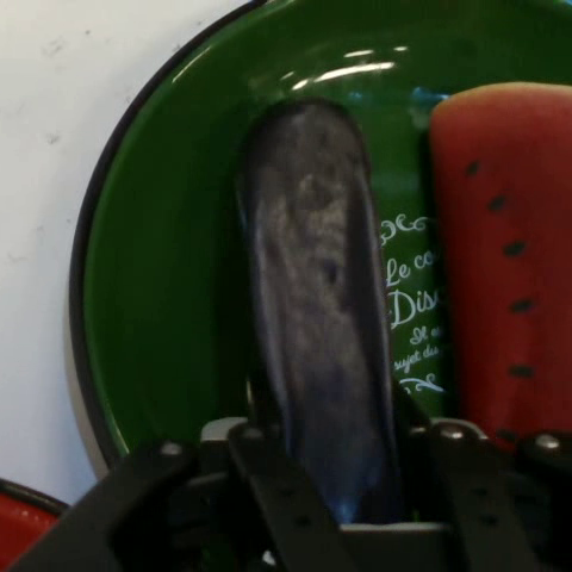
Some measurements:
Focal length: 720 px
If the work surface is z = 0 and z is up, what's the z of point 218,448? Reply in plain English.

Its height is 8.8 centimeters.

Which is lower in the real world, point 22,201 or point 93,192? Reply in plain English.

Point 22,201 is lower.

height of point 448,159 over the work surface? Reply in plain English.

Its height is 1.5 centimeters.

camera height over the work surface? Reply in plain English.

It's 23.2 centimeters up.

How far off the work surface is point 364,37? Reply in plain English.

Its height is 1.6 centimeters.

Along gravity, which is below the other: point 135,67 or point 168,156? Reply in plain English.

It's point 135,67.

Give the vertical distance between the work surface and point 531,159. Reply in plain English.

Its height is 3.2 centimeters.

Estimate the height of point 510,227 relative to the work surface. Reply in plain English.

Its height is 2.6 centimeters.

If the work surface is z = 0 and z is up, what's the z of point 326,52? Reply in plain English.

It's 1.6 centimeters up.

